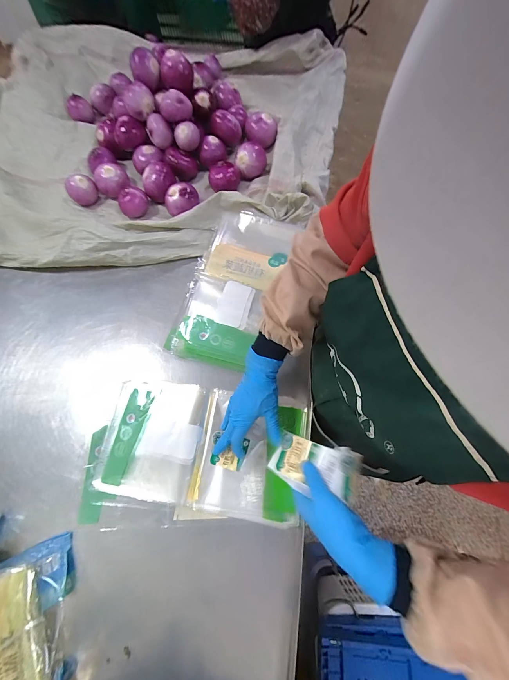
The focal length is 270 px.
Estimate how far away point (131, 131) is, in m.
0.673
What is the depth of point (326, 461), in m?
0.391
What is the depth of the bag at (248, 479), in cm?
49.9
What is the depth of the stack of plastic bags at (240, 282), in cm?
61.6
